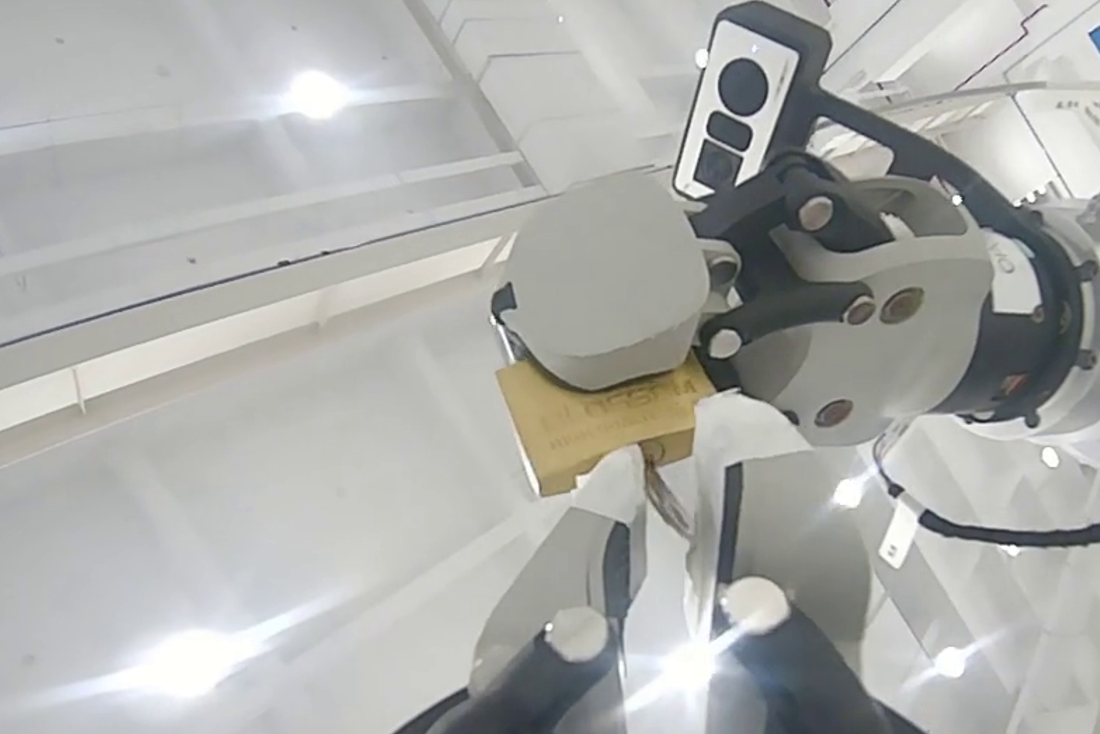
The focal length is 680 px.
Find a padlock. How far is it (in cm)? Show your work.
Position in the image: (597, 422)
Endpoints: (515, 433), (707, 378)
Size in the image = √((707 - 515)² + (433 - 378)²) = 200 px
Physical size ≈ 4.3 cm
Distance from the camera = focal length · physical size / size in the image = 680 · 4.3 / 200 = 14.6 cm
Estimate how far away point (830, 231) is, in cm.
15.3
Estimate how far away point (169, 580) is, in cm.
265.3
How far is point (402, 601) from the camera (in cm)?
298.3
